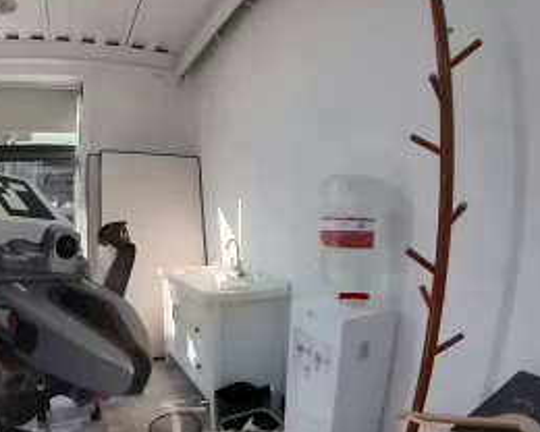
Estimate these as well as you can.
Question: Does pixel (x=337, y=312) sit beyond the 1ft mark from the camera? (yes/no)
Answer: Yes.

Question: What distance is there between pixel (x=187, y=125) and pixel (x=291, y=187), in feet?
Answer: 6.3ft.

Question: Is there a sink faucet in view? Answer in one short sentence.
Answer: Yes, there is a faucet by the wall.

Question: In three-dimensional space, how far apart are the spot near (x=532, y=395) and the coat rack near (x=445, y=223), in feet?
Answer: 1.5ft.

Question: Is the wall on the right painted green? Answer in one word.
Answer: No

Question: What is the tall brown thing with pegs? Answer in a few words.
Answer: a coat rack

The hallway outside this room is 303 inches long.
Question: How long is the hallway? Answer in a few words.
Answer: 303 inches

